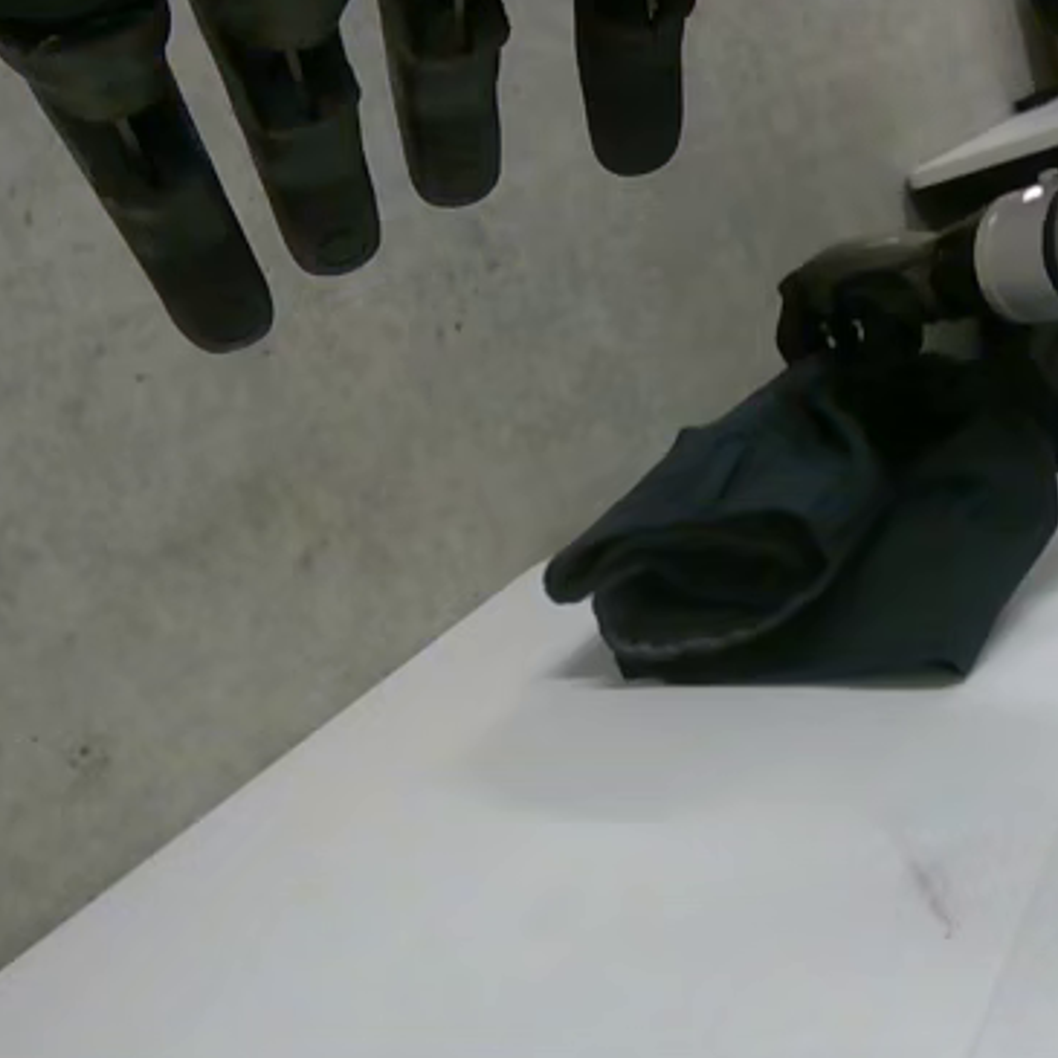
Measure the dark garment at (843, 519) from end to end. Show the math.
Real size ≈ 25.2 cm
Edges: (596, 527), (1057, 513)
Size in pixels = sqrt((1057 - 596)^2 + (527 - 513)^2) = 461 px
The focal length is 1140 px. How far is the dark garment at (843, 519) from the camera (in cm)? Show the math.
Depth = focal length * real size / size in pixels = 1140 * 25.2 / 461 = 62.3 cm
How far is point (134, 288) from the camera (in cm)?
71.9
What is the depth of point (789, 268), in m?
1.398
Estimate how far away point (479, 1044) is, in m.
0.416
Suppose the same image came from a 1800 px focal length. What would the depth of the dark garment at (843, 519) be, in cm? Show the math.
Depth = focal length * real size / size in pixels = 1800 * 25.2 / 461 = 98.4 cm
